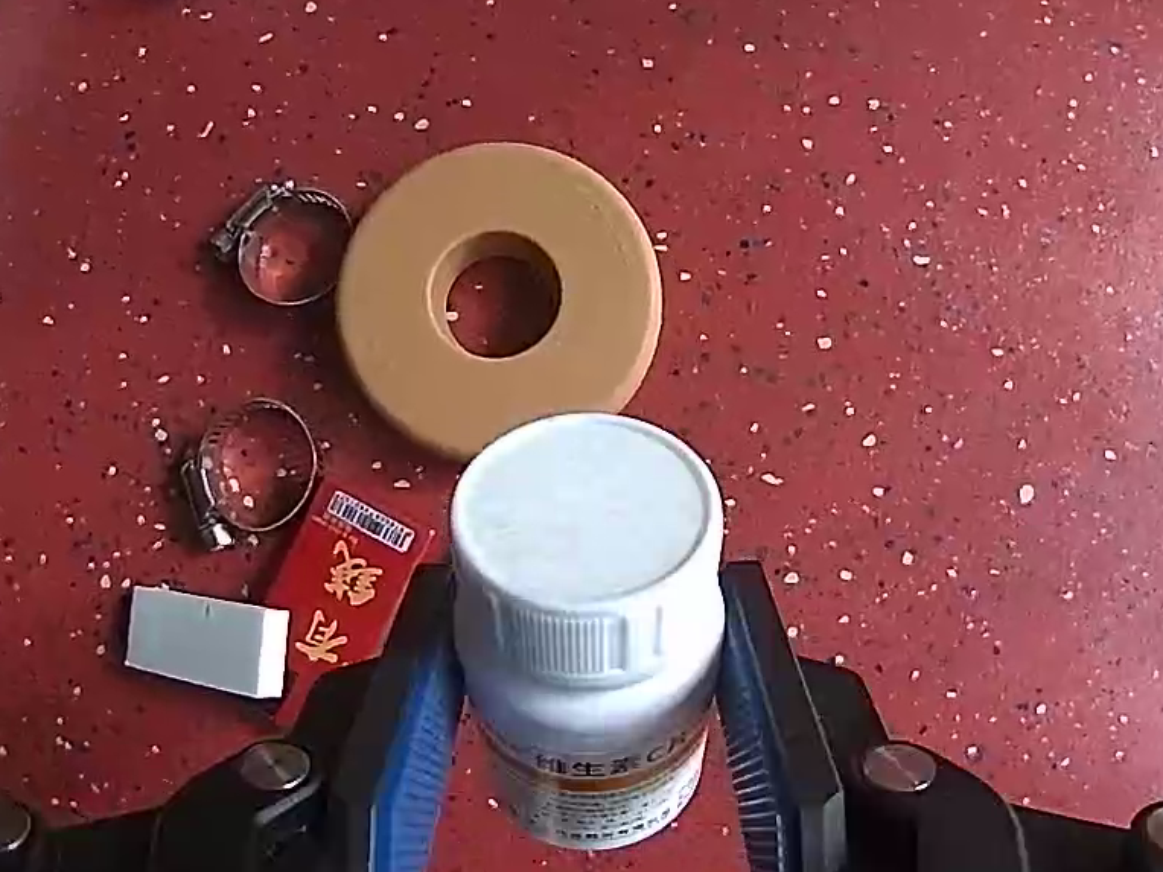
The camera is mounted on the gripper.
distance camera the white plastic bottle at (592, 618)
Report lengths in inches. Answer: 3.6 inches
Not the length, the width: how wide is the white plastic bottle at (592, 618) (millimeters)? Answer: 30 millimeters
